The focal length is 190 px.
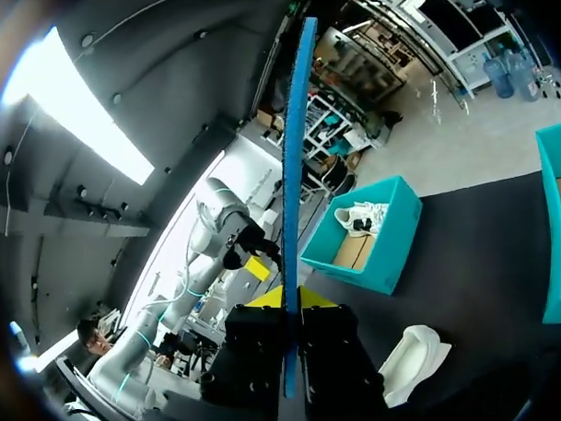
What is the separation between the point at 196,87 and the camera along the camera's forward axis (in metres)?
2.989

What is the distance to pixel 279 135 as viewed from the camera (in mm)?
5015

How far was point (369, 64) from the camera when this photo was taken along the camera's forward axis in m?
3.563

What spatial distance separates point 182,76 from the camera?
238.0 centimetres

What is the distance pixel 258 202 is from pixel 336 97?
307.2 centimetres

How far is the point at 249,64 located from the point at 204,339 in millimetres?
4558

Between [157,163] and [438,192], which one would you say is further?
[157,163]

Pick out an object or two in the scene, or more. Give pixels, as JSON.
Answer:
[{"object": "narrow blue strip", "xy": [292, 173]}]

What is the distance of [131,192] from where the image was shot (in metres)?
3.186

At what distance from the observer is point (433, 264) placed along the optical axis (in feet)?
1.121

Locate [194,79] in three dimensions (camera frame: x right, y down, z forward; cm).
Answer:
(-162.0, -241.1, 272.1)

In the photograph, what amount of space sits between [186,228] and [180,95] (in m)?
3.148

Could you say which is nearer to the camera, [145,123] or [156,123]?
[145,123]

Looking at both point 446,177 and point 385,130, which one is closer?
point 446,177

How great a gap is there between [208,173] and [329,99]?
3.394m

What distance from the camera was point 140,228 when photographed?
142.25 inches

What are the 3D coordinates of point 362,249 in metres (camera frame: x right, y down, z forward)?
(0.290, 0.137, 0.635)

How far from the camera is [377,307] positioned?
421 mm
